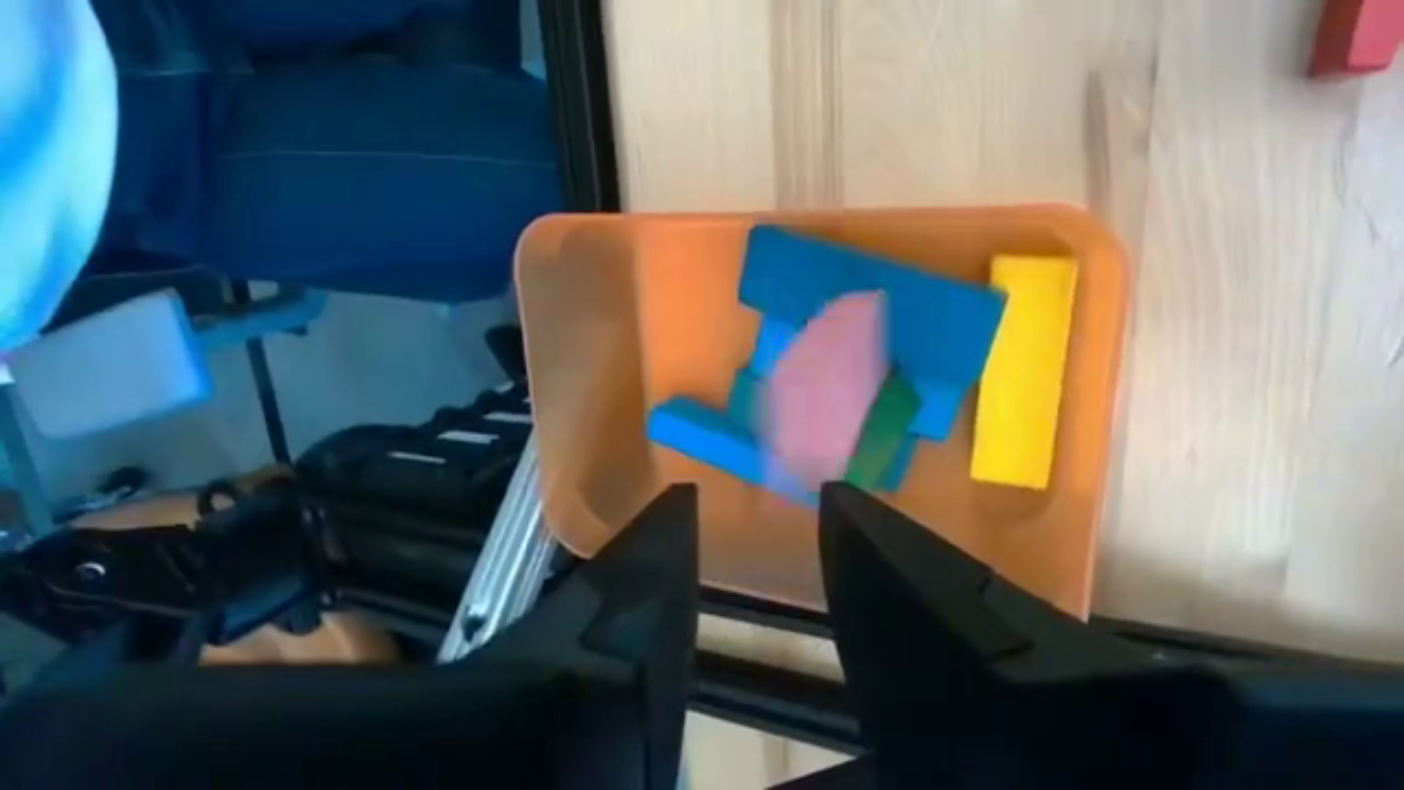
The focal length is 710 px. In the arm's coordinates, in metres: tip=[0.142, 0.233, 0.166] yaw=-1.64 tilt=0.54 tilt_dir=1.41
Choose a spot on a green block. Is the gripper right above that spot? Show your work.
Green block: at (893, 409)
Where the gripper would land: (961, 335)
Offset right in the image ~ -0.016 m
Offset up in the image ~ -0.024 m
Image right, in the arm's axes = (cos(yaw), sin(yaw)) = (cos(-1.64), sin(-1.64)) = (-0.069, -0.998)
Image up, in the arm's axes = (-sin(yaw), cos(yaw)) = (0.998, -0.069)
Move = offset right * image right + offset up * image up = -0.016 * (-0.069, -0.998) + (-0.024) * (0.998, -0.069) = (-0.023, 0.018) m
New position = tip + move = (0.142, 0.233) + (-0.023, 0.018) = (0.119, 0.251) m
Distance to move = sqrt((-0.023)**2 + 0.018**2) = 0.029 m
Lined up (within 0.02 m)? 0.029 >= 0.02, so no
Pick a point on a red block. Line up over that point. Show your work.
Red block: at (1363, 58)
Where the gripper would land: (961, 335)
Offset right in the image ~ 0.081 m
Offset up in the image ~ 0.075 m
Image right, in the arm's axes = (cos(yaw), sin(yaw)) = (cos(-1.64), sin(-1.64)) = (-0.069, -0.998)
Image up, in the arm's axes = (-sin(yaw), cos(yaw)) = (0.998, -0.069)
Move = offset right * image right + offset up * image up = 0.081 * (-0.069, -0.998) + 0.075 * (0.998, -0.069) = (0.069, -0.086) m
New position = tip + move = (0.142, 0.233) + (0.069, -0.086) = (0.211, 0.147) m
Distance to move = sqrt(0.069**2 + (-0.086)**2) = 0.110 m
Lined up already (within 0.02 m)? 0.110 >= 0.02, so no
